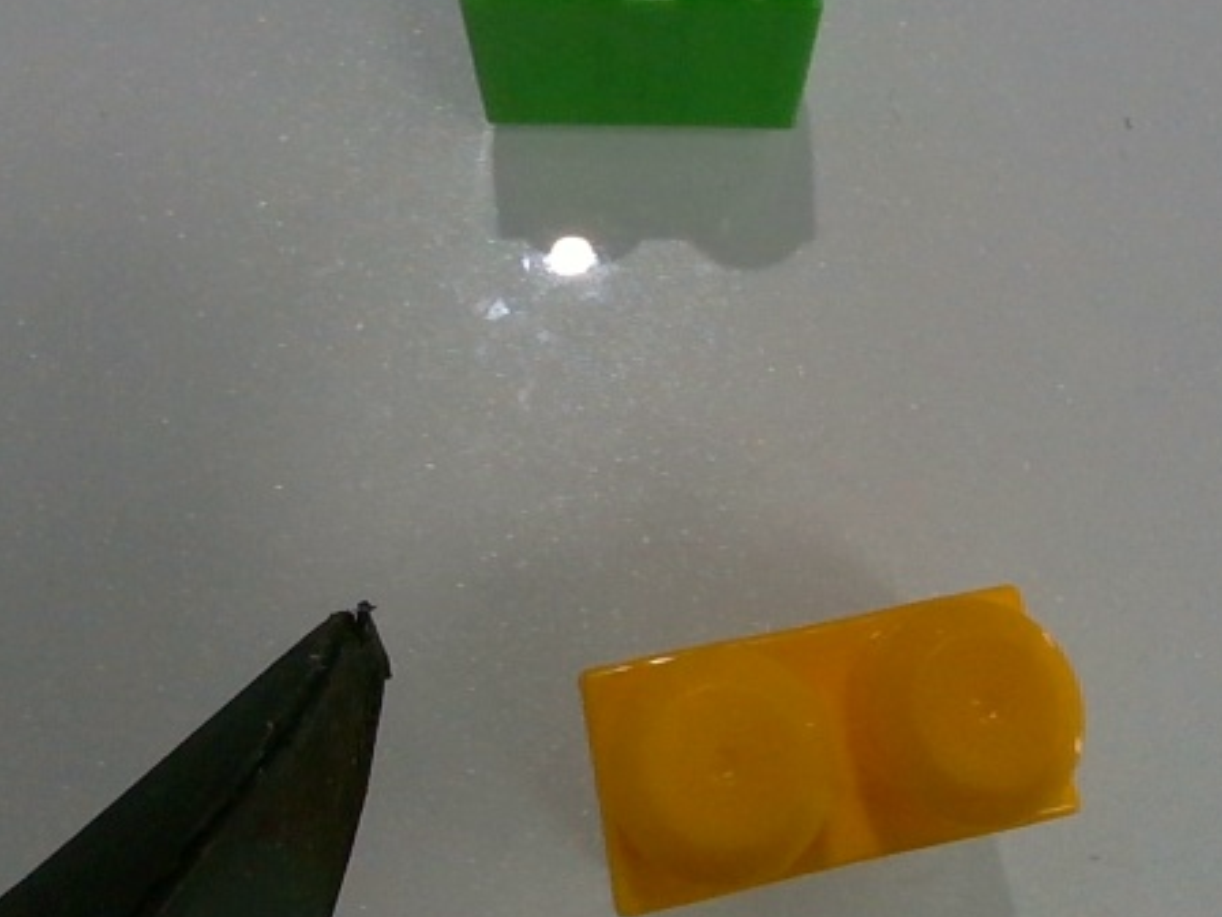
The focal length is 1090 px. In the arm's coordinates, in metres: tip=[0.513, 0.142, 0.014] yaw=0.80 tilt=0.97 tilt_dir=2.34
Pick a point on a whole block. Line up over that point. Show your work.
Whole block: pixel (836, 746)
Spot straight below the gripper: (745, 660)
Error right in the image ≈ 0.011 m
Error up in the image ≈ -0.010 m
Image right, in the arm's axes = (cos(yaw), sin(yaw)) = (cos(0.80), sin(0.80)) = (0.697, 0.717)
Image up, in the arm's axes = (-sin(yaw), cos(yaw)) = (-0.717, 0.697)
Move = error right × image right + error up × image up = 0.011 × (0.697, 0.717) + (-0.010) × (-0.717, 0.697) = (0.015, 0.001) m
Goal = tip + move = (0.513, 0.142) + (0.015, 0.001) = (0.528, 0.143) m
Distance to move = √(0.015² + 0.001²) = 0.015 m
Lined up already (within 0.02 m)? 0.015 < 0.02, so yes
